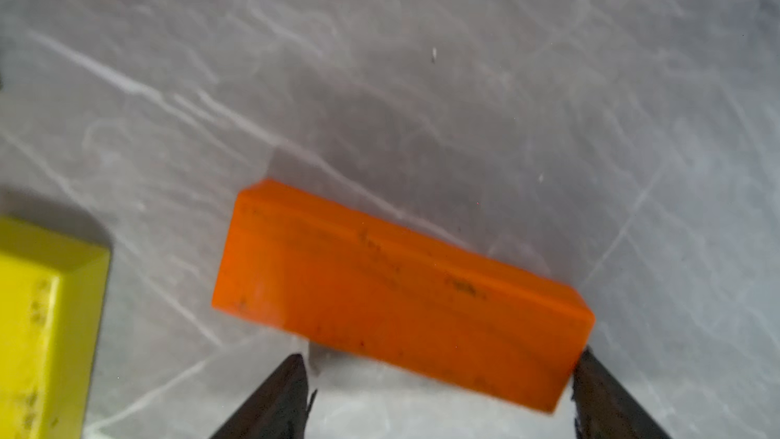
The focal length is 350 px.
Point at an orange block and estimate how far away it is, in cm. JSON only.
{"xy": [331, 275], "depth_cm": 8.5}
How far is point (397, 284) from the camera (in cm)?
8.6
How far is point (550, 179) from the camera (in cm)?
9.7
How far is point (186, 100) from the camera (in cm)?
9.1
